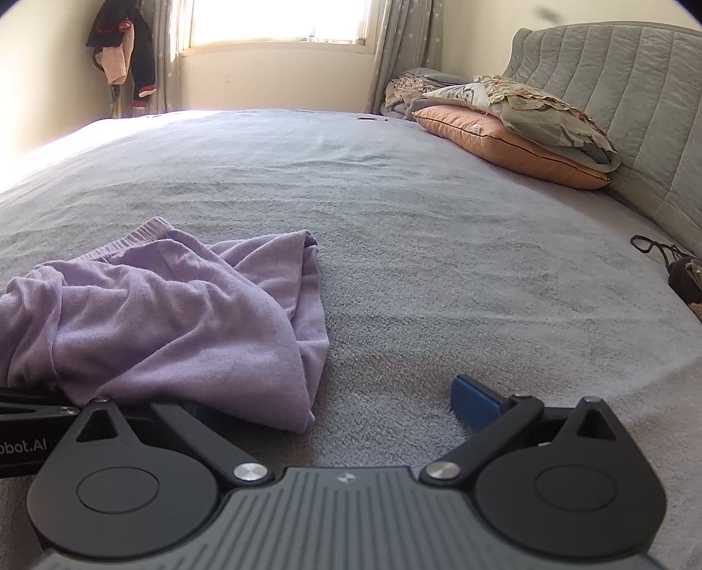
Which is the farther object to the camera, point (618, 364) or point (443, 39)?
point (443, 39)

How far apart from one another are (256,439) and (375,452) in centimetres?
4.8

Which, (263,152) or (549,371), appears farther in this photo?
(263,152)

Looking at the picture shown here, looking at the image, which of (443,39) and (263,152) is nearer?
(263,152)

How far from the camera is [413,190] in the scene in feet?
1.280

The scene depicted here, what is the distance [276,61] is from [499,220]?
7.788 feet

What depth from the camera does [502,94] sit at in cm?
58.9

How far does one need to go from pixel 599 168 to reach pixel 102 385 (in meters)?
0.971

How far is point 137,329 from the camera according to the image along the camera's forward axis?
95 millimetres

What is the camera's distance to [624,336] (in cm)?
19.4

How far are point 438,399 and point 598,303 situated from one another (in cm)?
20.6

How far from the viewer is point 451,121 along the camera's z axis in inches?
32.46

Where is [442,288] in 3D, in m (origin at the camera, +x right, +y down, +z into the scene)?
(0.068, -0.006, 0.224)

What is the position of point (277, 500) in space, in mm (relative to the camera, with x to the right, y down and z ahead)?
(-12, 36, 49)

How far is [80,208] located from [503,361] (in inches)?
18.08

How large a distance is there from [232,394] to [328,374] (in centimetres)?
6.7

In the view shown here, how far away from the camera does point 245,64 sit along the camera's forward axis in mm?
1891

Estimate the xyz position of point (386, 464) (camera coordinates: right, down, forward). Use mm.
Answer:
(16, 67, 118)

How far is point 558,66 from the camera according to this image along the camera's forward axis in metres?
0.827

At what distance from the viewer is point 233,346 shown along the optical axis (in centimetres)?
10.7

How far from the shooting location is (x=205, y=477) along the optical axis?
53mm

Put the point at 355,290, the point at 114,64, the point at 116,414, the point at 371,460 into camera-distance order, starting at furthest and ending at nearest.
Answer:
the point at 114,64
the point at 355,290
the point at 371,460
the point at 116,414

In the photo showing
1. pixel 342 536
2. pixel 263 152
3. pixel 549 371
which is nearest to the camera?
pixel 342 536
